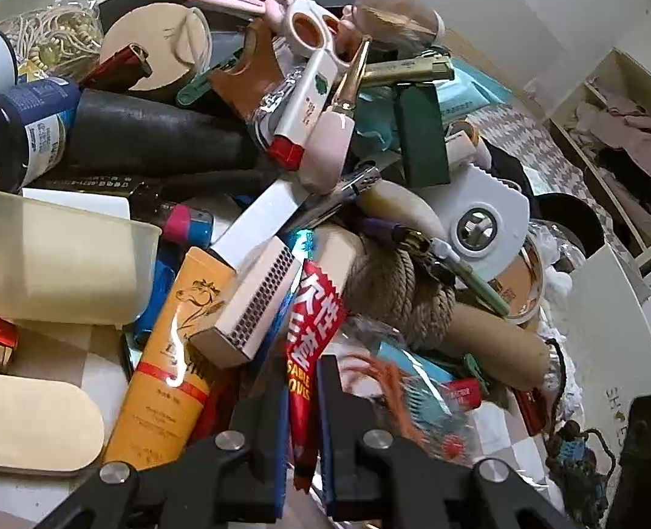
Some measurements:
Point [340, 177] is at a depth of 7.7 inches.
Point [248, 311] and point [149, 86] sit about 5.5 inches from each other.
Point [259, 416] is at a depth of 3.2 inches.
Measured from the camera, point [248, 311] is 5.2 inches away.
